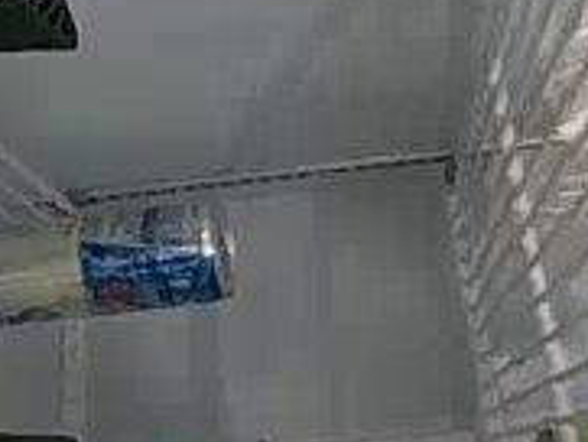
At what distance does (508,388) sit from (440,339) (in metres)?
0.098

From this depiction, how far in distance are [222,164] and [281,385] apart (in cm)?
15.9

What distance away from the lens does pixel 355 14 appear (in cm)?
34.0

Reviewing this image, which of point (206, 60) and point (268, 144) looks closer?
point (206, 60)

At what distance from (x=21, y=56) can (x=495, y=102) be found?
9.15 inches

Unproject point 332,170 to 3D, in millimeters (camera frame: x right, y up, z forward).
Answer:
(29, 36, 508)

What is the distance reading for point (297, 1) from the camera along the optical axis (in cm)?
32.6

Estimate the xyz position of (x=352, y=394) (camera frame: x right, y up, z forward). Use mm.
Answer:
(41, -122, 489)

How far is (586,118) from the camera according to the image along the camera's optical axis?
232mm

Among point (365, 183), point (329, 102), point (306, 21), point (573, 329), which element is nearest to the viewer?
point (573, 329)

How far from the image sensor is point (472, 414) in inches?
18.84

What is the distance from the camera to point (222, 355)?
0.505 m

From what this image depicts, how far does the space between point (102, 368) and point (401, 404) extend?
0.213 m

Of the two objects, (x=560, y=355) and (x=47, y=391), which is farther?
(x=47, y=391)

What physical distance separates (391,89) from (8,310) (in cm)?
24.0

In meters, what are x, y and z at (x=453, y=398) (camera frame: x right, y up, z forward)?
(0.111, -0.123, 0.482)

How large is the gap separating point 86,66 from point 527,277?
0.240 metres

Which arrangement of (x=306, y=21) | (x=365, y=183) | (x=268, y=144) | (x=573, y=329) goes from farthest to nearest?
(x=365, y=183), (x=268, y=144), (x=306, y=21), (x=573, y=329)

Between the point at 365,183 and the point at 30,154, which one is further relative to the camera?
the point at 365,183

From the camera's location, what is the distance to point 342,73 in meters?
0.389

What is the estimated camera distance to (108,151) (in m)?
0.454

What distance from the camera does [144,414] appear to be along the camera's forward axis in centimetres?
49.8

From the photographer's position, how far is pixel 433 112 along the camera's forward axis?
44.2 centimetres
